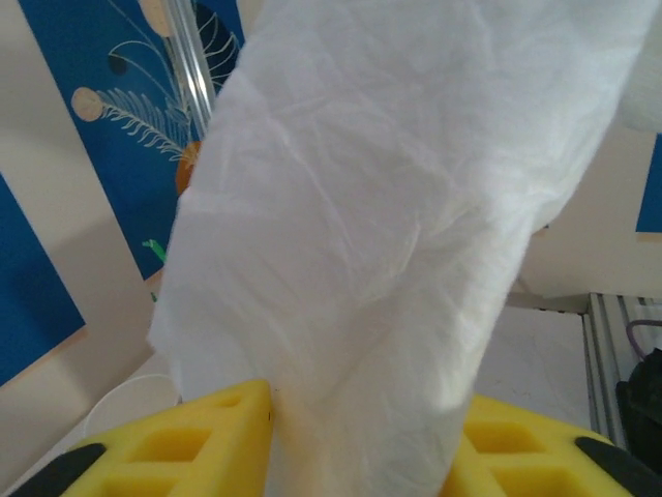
Prompt: Which is nearer to us in this shot, the napkin seen at (383, 228) or the spot at pixel (4, 353)?
Response: The napkin seen at (383, 228).

Prompt: For this image, is the camera closer to the spot at pixel (344, 288) or not, when compared with the spot at pixel (22, 297)?
Response: Yes.

Prompt: So is the spot at pixel (627, 449) further from the camera than 300 millimeters, would you say?
Response: Yes.

Prompt: Is the spot at pixel (407, 111) in front of the spot at pixel (7, 273), as seen from the camera?
Response: Yes.

Prompt: How far is the napkin seen at (383, 228) to the spot at pixel (407, 111)?
Response: About 25 millimeters.

